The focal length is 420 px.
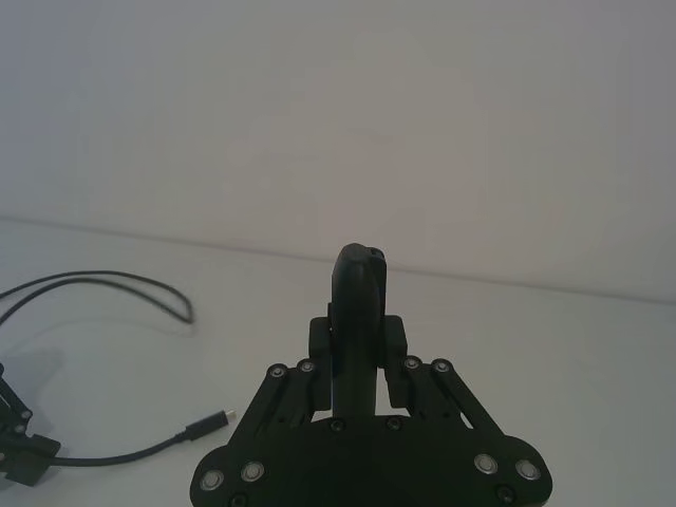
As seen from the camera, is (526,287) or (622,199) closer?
(622,199)

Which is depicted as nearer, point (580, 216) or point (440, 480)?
point (440, 480)

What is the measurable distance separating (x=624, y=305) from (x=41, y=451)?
576 millimetres

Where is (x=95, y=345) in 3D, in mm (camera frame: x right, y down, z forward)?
(-243, 92, 410)

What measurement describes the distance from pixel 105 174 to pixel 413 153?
46.3 centimetres

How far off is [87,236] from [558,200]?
0.66m

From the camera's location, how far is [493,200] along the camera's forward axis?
0.50 metres

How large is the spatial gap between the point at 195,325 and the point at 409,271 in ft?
0.90

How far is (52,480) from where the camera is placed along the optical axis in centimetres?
28.8

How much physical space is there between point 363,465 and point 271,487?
22 mm

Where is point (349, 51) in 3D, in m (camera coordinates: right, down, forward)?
(0.010, -0.225, 0.460)

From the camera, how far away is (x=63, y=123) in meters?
0.60

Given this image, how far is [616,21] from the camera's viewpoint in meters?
0.39

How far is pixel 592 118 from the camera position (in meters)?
0.43

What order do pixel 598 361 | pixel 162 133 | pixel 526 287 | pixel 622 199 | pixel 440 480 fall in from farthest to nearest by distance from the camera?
pixel 162 133 → pixel 526 287 → pixel 622 199 → pixel 598 361 → pixel 440 480

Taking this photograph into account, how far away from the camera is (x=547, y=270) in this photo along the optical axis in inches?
20.43

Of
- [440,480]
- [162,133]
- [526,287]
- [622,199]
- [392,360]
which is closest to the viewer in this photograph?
[440,480]

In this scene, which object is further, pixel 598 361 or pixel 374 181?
pixel 374 181

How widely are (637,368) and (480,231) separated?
0.712 ft

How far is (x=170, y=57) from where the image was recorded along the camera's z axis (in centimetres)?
51.5

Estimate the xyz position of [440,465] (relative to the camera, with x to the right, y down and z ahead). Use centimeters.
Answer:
(2.4, 5.1, 10.0)

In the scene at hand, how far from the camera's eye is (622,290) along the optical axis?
1.658 ft

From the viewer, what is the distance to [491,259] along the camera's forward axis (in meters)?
0.53
